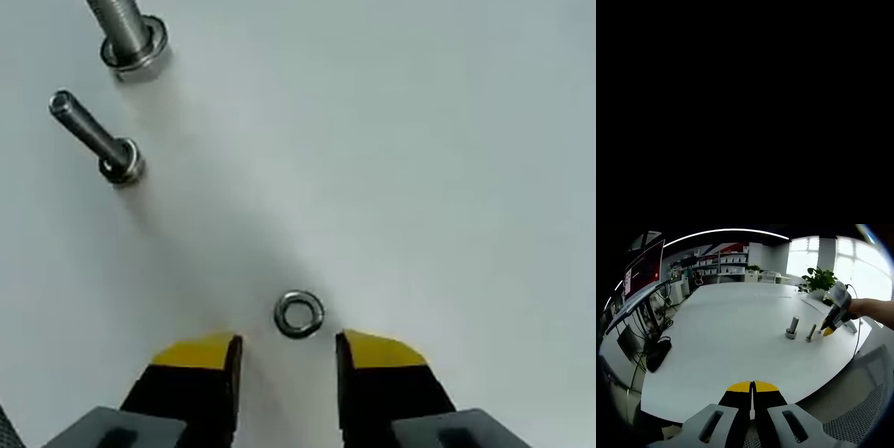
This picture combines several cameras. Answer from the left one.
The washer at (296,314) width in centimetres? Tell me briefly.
About 2.1 centimetres across.
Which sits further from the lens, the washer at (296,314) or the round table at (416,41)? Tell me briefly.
The farther one is the round table.
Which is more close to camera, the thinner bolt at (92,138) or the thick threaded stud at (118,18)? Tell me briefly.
the thinner bolt
